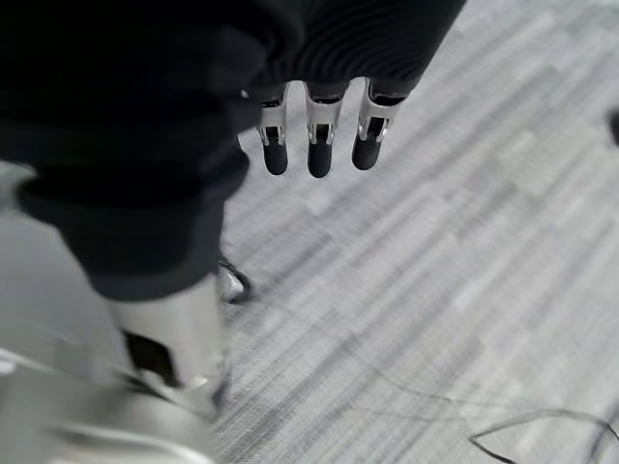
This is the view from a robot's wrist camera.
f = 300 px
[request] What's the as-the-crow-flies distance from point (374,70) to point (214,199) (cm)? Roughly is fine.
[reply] 4 cm.
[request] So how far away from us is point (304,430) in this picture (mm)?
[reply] 584 mm.
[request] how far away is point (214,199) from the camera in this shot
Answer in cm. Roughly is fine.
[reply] 6 cm.
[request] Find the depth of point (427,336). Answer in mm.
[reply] 656 mm.
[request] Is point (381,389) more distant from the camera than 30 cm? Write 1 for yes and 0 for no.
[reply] 1
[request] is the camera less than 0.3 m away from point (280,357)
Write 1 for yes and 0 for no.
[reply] 0
